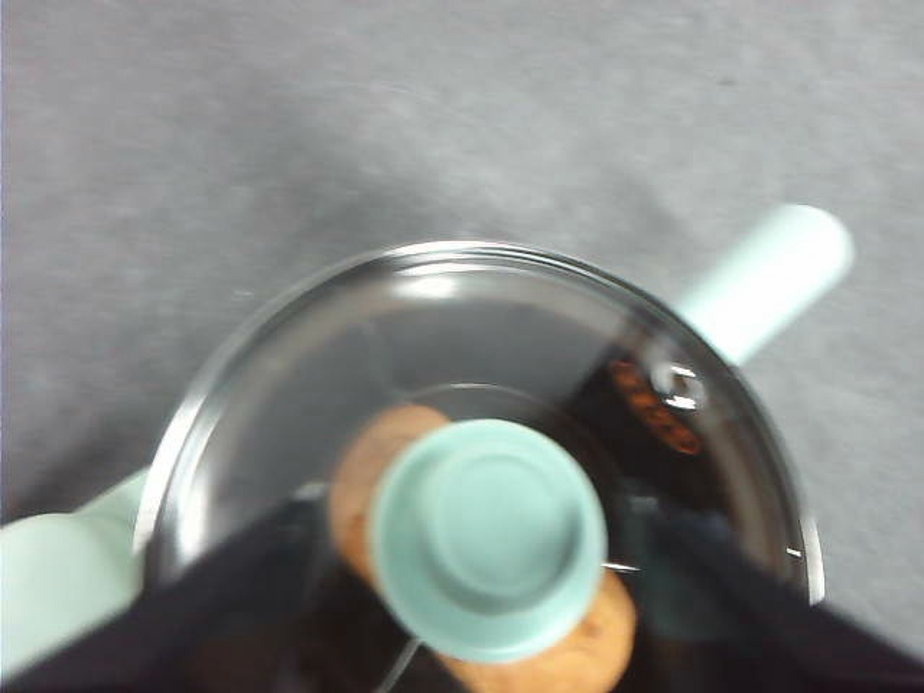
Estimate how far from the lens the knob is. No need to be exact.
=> 12 centimeters
